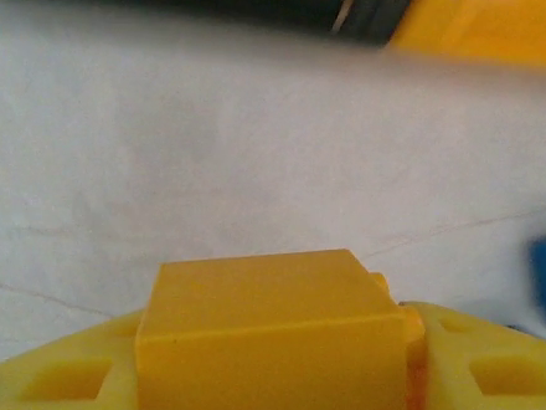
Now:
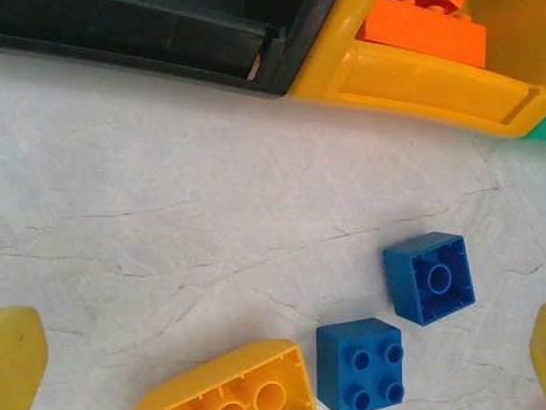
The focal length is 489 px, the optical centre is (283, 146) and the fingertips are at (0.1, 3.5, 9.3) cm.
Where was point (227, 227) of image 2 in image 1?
[336, 209]
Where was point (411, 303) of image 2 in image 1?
out of view
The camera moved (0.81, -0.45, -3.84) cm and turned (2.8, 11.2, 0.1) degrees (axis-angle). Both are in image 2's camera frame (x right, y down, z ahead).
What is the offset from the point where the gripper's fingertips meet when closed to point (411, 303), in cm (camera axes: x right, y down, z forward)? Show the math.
In image 1: out of view, so can't triangulate
Depth: about 21.0 cm
Right of the camera = (x - centre x) * depth / focal length = (411 - 283) * 21.0 / 489 = 5.5 cm
Down from the camera = (y - centre y) * depth / focal length = (303 - 146) * 21.0 / 489 = 6.7 cm
Offset = (right, down, depth) - fingertips = (5.5, 6.7, 21.0) - (0.1, 3.5, 9.3) = (5.4, 3.2, 11.7) cm
Between the fingers? no
